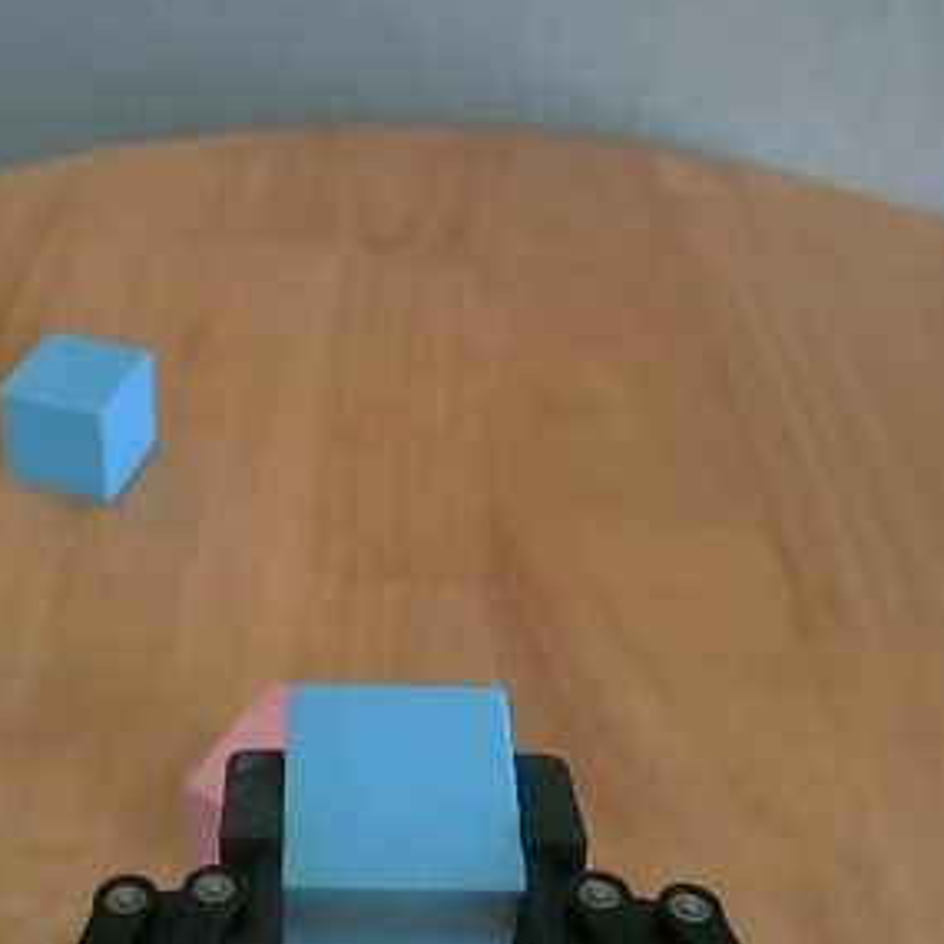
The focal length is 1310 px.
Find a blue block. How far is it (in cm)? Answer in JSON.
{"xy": [405, 856], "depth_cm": 15.2}
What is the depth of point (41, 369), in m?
0.343
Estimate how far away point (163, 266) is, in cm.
44.8
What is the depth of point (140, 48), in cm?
67.5
